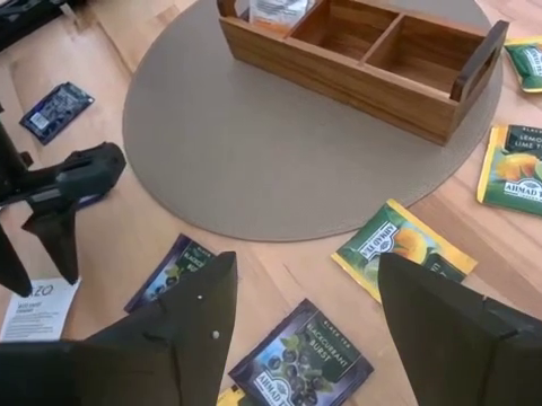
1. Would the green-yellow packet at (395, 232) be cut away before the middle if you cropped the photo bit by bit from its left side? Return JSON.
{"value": "no"}
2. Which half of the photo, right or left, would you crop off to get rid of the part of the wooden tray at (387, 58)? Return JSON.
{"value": "right"}
